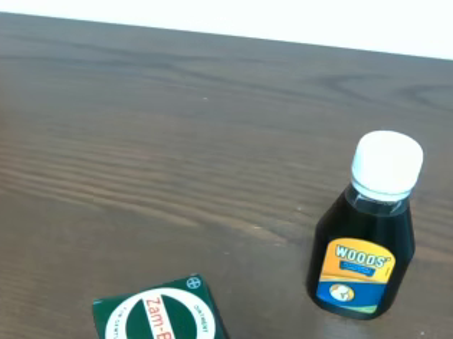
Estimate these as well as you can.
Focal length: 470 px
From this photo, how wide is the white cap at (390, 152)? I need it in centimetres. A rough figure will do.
3cm
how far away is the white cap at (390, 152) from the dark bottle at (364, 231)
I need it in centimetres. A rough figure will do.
4cm
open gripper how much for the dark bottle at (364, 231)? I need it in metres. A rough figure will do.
0.05m
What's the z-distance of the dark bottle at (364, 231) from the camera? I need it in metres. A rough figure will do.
0.24m
